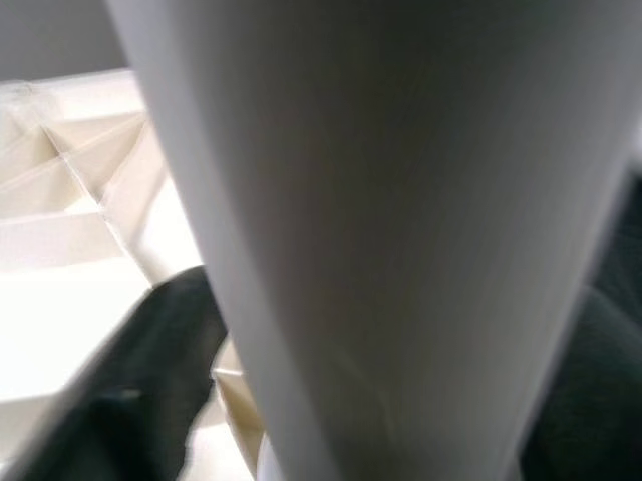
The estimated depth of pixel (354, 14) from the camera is 4 cm.
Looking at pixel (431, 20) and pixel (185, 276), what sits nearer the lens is pixel (431, 20).
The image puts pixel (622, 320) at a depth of 6 cm.
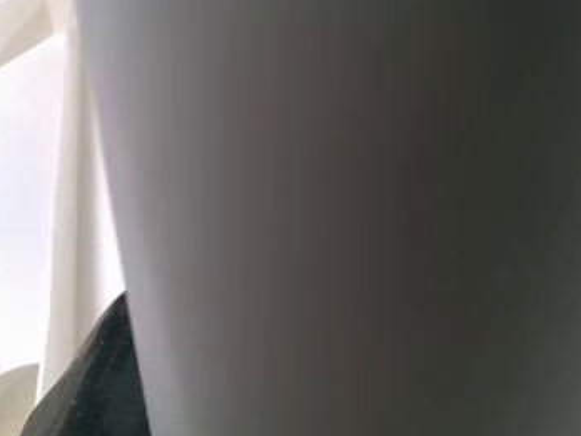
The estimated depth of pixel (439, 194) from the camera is 5 cm.
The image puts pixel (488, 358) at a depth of 5 cm.
